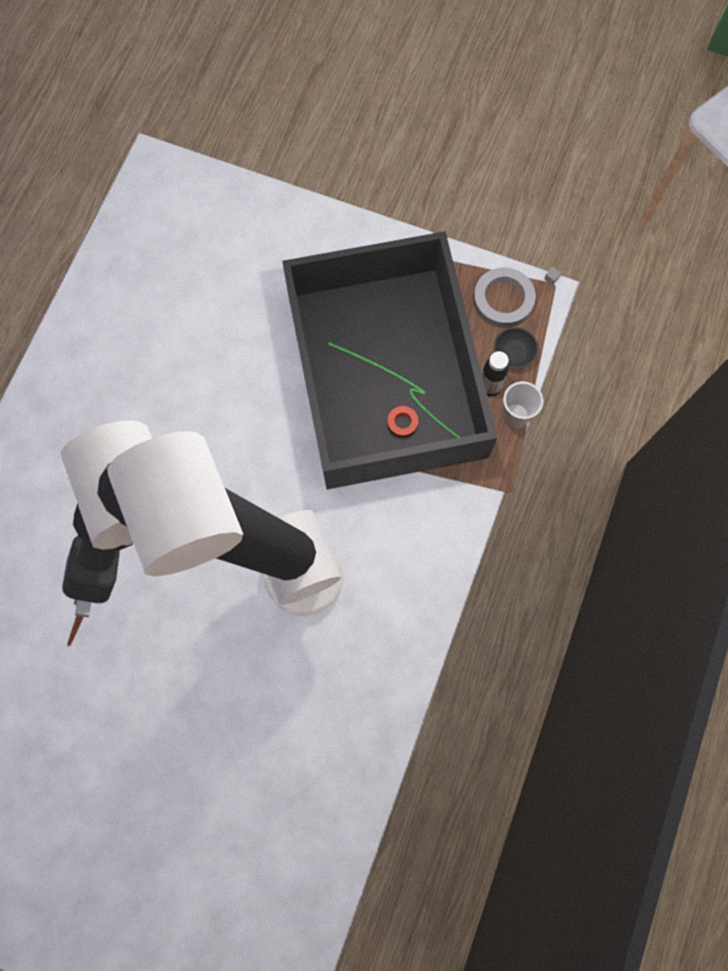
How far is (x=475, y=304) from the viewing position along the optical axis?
172.1 cm

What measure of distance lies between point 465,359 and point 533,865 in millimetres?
1062

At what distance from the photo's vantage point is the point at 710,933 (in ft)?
7.307

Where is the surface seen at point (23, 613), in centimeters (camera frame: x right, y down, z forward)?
(-59.3, 22.2, 158.5)

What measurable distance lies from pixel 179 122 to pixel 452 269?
5.251ft

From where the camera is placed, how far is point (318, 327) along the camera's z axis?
1.720 metres

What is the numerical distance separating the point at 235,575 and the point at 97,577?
0.493 metres

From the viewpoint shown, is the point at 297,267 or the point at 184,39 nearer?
the point at 297,267

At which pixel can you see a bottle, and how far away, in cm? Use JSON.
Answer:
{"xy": [495, 373], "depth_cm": 159.2}

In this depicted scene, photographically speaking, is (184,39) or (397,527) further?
(184,39)

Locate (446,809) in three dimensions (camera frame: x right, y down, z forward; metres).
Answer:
(0.210, 0.819, 2.304)

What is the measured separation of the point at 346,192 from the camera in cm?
276.8

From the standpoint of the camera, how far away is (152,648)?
1569 millimetres

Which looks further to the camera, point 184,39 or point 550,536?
point 184,39

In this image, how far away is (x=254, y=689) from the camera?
5.085 ft

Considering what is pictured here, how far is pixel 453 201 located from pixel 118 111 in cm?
108.8

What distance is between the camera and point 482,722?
2360 mm

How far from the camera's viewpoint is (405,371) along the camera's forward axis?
1.696 metres
